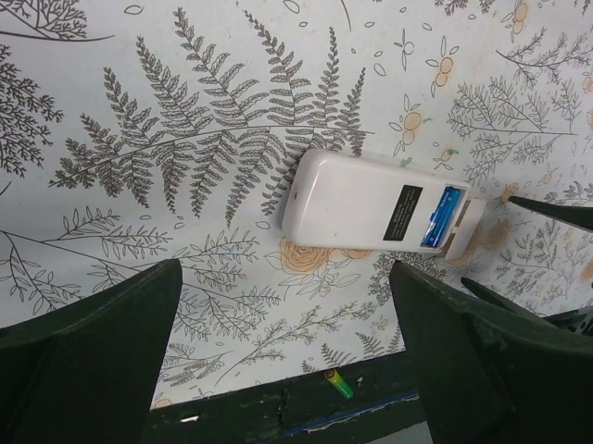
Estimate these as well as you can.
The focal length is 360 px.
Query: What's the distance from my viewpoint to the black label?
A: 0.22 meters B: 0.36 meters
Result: A
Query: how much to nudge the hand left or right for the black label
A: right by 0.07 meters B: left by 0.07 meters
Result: A
